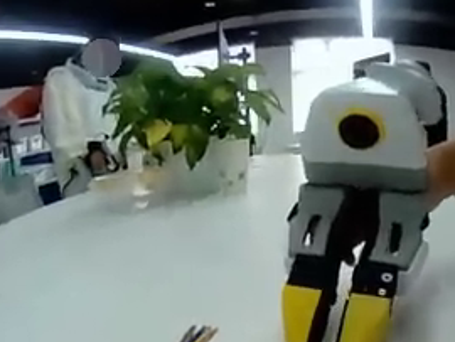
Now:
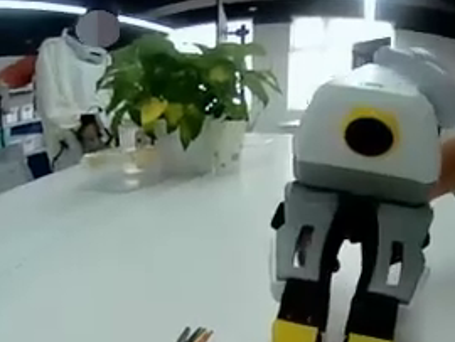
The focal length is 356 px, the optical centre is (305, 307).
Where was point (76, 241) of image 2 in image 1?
[87, 257]
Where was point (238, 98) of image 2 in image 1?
[243, 119]
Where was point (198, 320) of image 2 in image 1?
[203, 320]
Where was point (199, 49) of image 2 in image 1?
[201, 72]
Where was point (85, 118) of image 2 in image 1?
[92, 145]
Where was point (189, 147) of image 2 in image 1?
[195, 167]
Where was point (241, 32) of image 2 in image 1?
[243, 56]
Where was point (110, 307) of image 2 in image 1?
[119, 312]
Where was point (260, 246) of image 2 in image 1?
[266, 253]
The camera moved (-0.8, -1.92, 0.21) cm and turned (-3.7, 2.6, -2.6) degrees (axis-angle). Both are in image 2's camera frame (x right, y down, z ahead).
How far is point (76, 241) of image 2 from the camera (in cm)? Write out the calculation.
In image 1: (87, 257)
Lens distortion: too large to triangulate
Depth: about 36.4 cm
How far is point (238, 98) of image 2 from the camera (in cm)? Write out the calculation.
In image 1: (243, 119)
Lens distortion: too large to triangulate
Depth: about 62.6 cm
